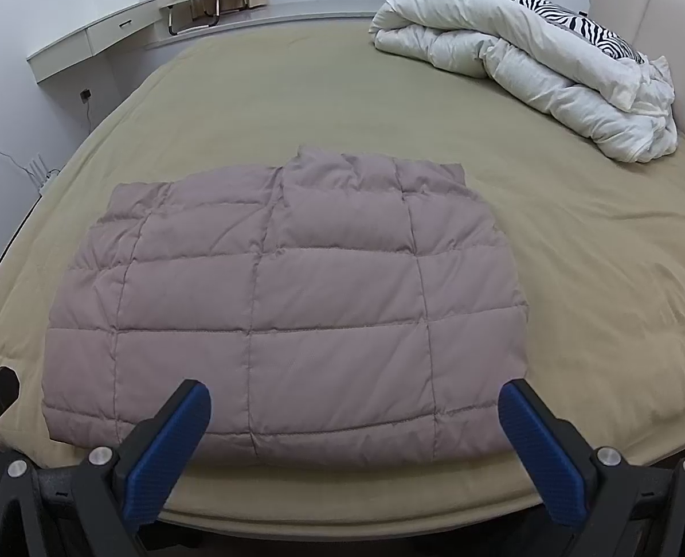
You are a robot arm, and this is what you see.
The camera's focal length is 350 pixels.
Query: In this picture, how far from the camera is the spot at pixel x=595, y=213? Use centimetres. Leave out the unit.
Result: 45.0
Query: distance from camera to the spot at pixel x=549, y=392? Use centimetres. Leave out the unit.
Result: 28.2
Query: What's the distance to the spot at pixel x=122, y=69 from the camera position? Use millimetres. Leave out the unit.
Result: 1781
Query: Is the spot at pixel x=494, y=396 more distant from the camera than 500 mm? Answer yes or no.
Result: no
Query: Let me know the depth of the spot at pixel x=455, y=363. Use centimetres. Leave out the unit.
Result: 26.9
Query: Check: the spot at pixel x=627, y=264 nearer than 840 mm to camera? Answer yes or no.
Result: yes
